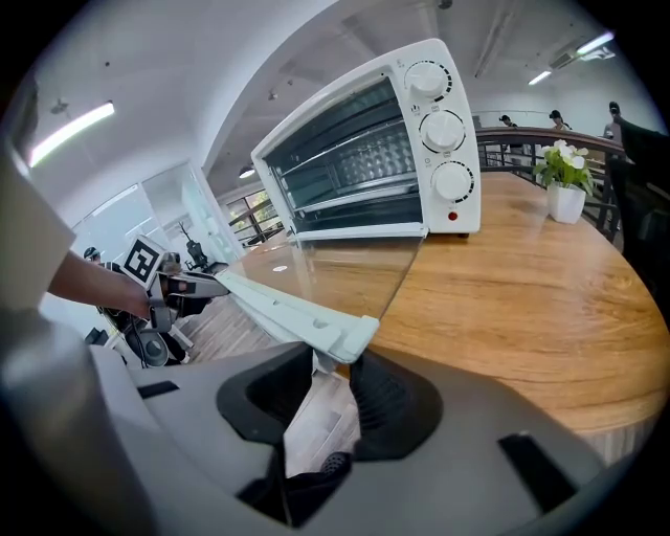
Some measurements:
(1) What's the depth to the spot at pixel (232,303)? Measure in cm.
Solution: ~201.7 centimetres
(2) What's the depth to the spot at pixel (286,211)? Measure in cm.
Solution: ~39.7 centimetres
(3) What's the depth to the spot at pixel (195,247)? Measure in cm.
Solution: ~372.1 centimetres
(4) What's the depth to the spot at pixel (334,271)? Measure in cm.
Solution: ~26.4 centimetres
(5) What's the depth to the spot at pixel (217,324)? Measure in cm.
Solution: ~168.9 centimetres
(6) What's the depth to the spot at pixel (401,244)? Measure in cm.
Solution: ~26.2 centimetres
